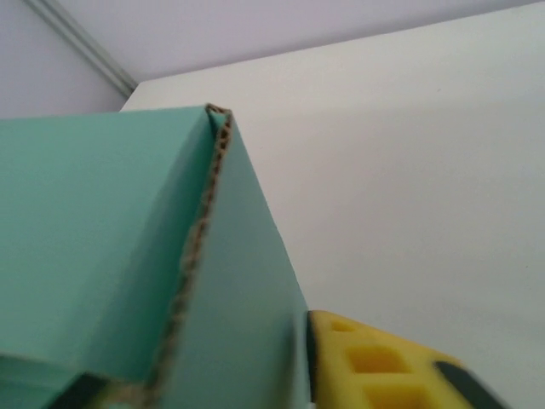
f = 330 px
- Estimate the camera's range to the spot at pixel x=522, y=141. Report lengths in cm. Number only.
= 25.6
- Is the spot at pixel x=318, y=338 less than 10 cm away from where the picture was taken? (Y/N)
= Y.
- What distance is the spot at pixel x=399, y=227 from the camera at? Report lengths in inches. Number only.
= 10.5
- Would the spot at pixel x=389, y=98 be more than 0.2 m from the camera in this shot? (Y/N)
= Y.
